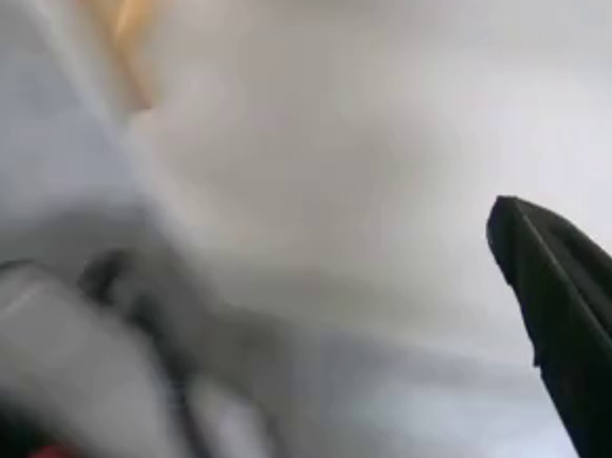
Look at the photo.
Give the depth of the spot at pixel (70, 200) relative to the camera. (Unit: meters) 0.808 m
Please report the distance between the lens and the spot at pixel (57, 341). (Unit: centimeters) 53.8 cm
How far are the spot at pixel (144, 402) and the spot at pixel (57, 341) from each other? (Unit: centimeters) 9.1 cm
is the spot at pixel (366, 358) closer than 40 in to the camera yes
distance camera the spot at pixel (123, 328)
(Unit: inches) 21.3 in
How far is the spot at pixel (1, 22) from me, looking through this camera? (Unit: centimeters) 73.9 cm
